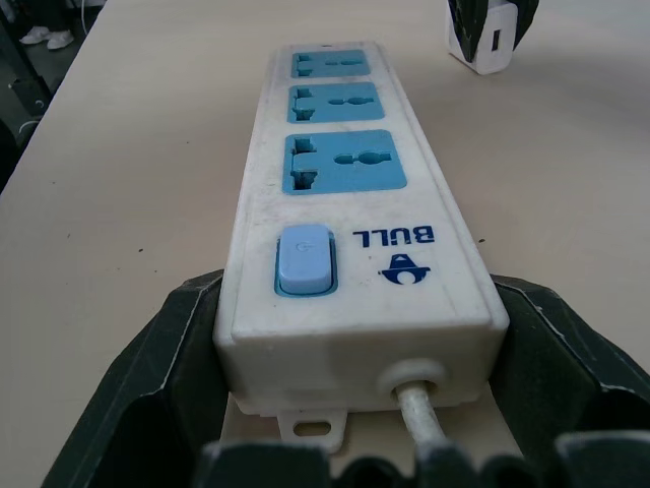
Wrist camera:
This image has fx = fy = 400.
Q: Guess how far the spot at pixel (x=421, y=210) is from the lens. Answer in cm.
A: The camera is 9.3 cm from the spot at pixel (x=421, y=210).
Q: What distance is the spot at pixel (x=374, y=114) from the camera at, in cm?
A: It's 13.3 cm away.
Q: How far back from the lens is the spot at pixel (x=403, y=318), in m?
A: 0.072 m or so.
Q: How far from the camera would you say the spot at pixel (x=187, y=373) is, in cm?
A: Depth: 6.2 cm.
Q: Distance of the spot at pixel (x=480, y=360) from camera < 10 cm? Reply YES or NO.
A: YES
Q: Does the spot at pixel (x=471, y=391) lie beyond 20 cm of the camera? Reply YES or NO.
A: NO
